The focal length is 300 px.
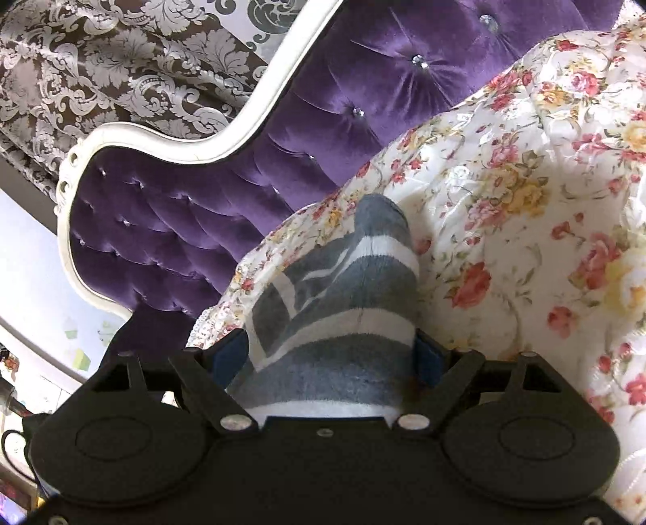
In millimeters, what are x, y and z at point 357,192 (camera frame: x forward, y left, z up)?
(294, -30, 73)

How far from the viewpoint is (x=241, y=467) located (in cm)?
4.4

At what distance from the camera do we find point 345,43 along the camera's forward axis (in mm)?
243

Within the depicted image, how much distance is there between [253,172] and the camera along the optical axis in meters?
0.431

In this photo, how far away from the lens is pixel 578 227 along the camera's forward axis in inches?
3.72

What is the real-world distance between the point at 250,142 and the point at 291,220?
0.430ft

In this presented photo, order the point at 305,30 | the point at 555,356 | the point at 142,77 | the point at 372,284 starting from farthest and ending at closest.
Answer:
the point at 142,77, the point at 305,30, the point at 372,284, the point at 555,356

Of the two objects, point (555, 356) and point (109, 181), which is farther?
point (109, 181)

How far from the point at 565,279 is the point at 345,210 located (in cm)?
23.0

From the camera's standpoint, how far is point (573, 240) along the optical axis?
95mm

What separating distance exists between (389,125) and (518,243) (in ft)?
0.727

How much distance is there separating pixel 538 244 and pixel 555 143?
0.065m

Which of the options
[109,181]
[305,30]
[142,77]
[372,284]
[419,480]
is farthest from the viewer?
[109,181]

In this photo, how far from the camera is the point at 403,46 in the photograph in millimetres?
221

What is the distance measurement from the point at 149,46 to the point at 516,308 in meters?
0.613

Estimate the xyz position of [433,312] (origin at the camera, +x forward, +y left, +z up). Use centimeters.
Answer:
(14.5, -5.4, -2.3)

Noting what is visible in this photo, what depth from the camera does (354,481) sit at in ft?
0.138

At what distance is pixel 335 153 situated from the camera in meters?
0.352

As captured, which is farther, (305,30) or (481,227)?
(305,30)

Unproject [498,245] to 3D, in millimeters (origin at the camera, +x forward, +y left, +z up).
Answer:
(128, -82, 10)

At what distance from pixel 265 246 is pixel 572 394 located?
0.407 metres

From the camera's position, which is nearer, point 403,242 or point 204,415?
point 204,415

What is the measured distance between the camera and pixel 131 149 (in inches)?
18.77
